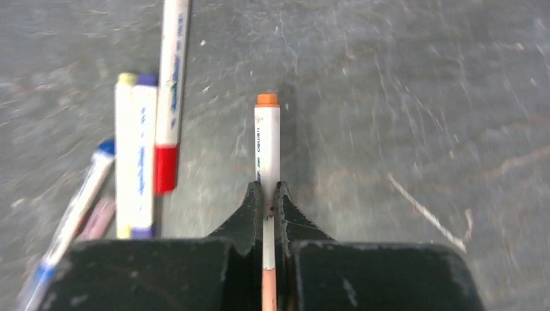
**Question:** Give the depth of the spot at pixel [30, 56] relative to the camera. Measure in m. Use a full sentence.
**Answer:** The depth of the spot at pixel [30, 56] is 0.173 meters.

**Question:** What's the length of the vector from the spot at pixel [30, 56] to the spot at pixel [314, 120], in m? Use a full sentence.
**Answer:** The distance separating the spot at pixel [30, 56] and the spot at pixel [314, 120] is roughly 0.181 meters.

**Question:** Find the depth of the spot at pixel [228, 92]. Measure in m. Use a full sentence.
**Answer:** The depth of the spot at pixel [228, 92] is 0.170 meters.

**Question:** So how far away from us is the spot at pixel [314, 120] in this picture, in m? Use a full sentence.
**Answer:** The spot at pixel [314, 120] lies at roughly 0.170 meters from the camera.

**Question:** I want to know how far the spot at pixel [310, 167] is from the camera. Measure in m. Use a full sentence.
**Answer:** From where the picture was taken, the spot at pixel [310, 167] is about 0.174 meters away.

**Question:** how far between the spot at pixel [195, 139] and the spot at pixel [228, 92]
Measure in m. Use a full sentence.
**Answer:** As the crow flies, the spot at pixel [195, 139] to the spot at pixel [228, 92] is 0.036 meters.

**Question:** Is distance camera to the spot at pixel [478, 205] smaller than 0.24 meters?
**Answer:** Yes

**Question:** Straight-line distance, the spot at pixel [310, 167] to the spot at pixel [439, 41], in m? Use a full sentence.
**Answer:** Between the spot at pixel [310, 167] and the spot at pixel [439, 41], the distance is 0.104 meters.

